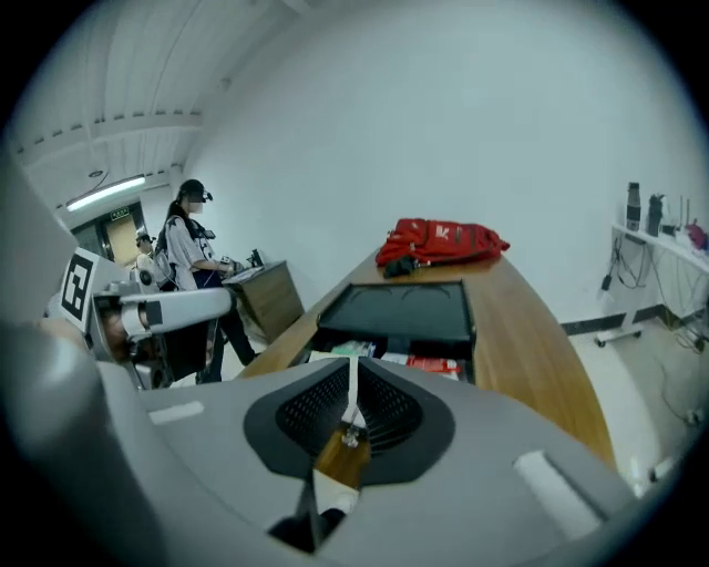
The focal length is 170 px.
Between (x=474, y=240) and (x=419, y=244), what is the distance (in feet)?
0.698

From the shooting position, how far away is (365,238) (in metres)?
1.030

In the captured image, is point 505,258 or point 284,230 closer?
point 505,258

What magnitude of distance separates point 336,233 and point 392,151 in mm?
604

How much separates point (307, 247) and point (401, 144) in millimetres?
944

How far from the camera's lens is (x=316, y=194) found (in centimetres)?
102.8

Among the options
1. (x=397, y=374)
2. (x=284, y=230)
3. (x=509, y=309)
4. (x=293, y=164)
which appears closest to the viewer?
(x=397, y=374)

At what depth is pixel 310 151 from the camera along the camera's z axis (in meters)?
0.900

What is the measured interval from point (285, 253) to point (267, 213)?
0.386 m

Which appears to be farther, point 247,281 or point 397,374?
point 247,281

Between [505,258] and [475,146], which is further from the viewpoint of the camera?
[475,146]

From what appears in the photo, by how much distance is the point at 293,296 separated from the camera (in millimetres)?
1558

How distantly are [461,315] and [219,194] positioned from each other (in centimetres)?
241.3

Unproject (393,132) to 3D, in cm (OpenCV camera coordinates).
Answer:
(19.4, -75.6, 67.8)

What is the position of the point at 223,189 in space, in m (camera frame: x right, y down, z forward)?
(-1.484, -1.016, 1.452)

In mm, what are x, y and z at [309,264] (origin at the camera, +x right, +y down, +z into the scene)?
(-379, -135, 1346)

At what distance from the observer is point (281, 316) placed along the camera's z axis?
4.753 feet

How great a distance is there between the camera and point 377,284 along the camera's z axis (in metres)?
0.354

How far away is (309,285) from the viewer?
1.464 meters

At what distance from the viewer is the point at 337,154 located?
0.851 m

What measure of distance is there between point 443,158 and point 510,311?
0.770m

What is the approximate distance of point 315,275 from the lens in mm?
1372

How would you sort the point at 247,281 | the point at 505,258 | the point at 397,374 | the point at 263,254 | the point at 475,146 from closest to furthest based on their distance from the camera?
the point at 397,374, the point at 505,258, the point at 475,146, the point at 247,281, the point at 263,254
